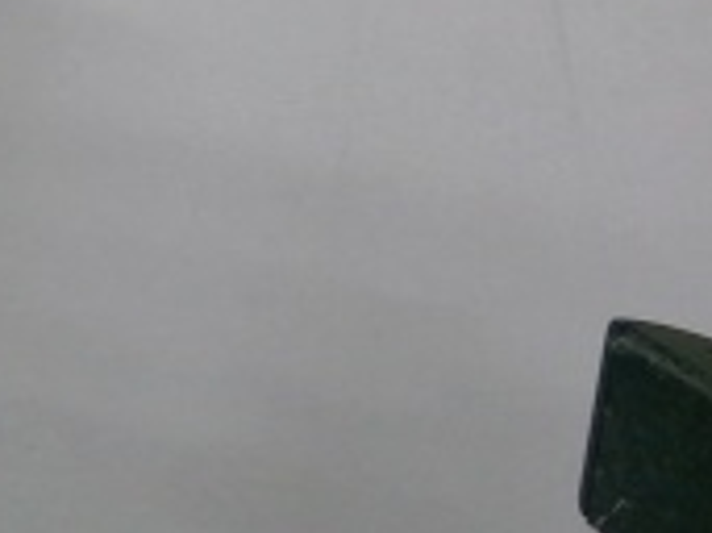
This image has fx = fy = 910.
closest between the spot at pixel (659, 285) and the spot at pixel (22, 530) ... the spot at pixel (22, 530)
closest between the spot at pixel (81, 139) and the spot at pixel (318, 485) ... the spot at pixel (318, 485)
closest between the spot at pixel (618, 143) and the spot at pixel (206, 222) ... the spot at pixel (206, 222)
the spot at pixel (580, 97) camera depth ... 23.3 cm
